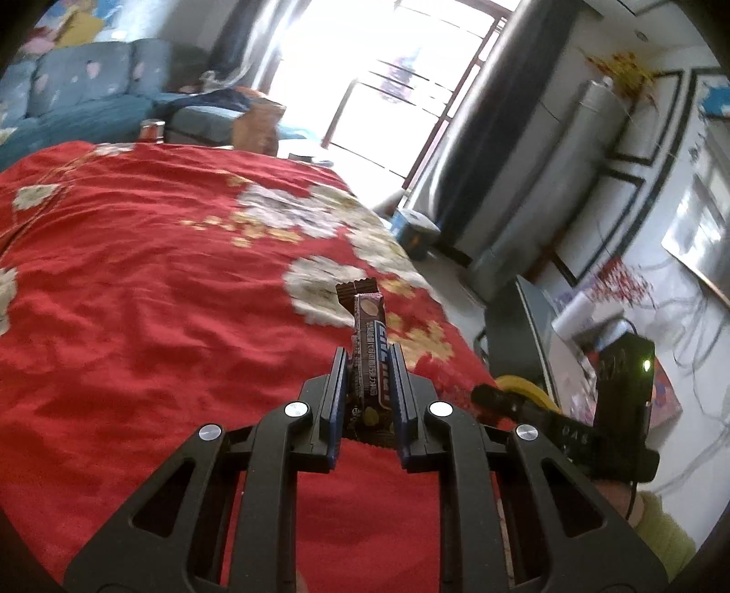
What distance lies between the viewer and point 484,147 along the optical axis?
1.565 m

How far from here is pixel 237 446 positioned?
0.063 meters

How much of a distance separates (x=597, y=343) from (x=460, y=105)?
1.770m

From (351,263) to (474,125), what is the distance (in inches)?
67.20

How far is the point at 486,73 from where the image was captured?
1.319 meters

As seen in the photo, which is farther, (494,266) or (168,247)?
(494,266)

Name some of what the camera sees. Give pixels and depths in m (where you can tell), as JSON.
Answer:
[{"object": "blue sofa", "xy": [83, 87]}, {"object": "red flowered cloth", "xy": [151, 283], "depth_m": 0.199}]

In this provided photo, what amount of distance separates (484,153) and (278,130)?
1370mm

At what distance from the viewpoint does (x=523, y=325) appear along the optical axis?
38.26 inches

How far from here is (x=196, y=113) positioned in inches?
48.34

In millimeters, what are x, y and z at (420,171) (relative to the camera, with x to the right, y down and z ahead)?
(445, -949, 2078)

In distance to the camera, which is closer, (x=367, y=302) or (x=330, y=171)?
(x=367, y=302)

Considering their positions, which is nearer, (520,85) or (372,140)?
(520,85)

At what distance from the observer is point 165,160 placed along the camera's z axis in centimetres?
36.6

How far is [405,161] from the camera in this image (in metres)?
2.145

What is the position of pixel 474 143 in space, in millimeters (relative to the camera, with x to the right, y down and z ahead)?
(717, -966, 1561)

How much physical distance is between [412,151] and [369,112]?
0.490m

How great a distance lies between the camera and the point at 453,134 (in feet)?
5.279
